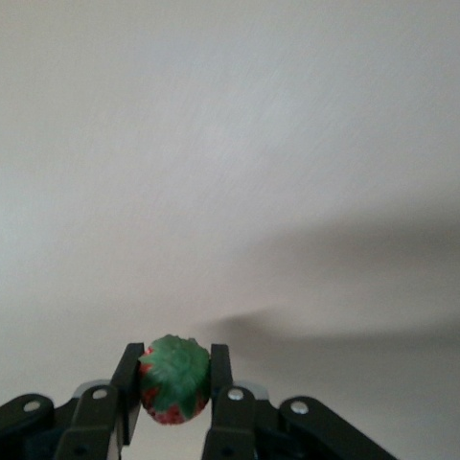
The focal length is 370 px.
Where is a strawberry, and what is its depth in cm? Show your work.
Position in the image: (173, 379)
Edges: (139, 379), (209, 379)
Span in the image = 209 - 139 = 70 px
Actual span: about 2.6 cm
Distance = focal length * actual span / span in the image = 370 * 2.6 / 70 = 13.7 cm
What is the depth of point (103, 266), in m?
0.23
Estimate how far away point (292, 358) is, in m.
0.19
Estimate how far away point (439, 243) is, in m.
0.16
